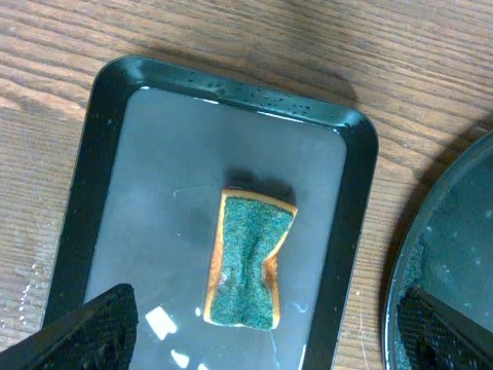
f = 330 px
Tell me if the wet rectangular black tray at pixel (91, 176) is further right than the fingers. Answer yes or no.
no

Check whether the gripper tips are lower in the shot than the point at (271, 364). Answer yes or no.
no

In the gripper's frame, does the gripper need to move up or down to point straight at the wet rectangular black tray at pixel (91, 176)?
down

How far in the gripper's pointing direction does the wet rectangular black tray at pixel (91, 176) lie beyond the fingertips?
approximately 132 mm

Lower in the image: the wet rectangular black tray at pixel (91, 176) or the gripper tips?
the gripper tips

